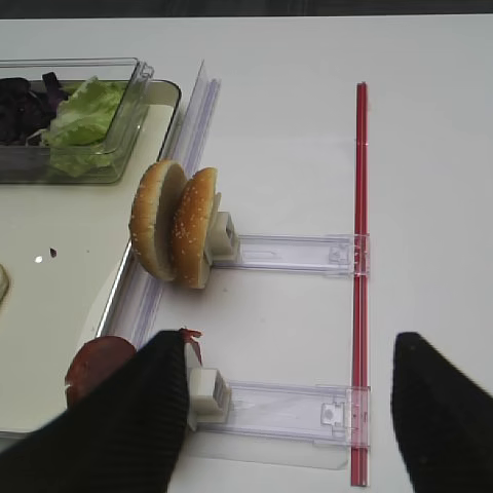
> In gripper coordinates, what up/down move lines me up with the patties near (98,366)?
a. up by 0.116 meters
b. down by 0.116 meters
b
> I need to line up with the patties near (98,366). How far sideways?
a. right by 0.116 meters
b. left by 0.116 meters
b
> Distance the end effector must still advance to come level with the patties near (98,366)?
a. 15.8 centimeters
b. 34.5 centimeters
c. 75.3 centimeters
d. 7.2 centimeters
a
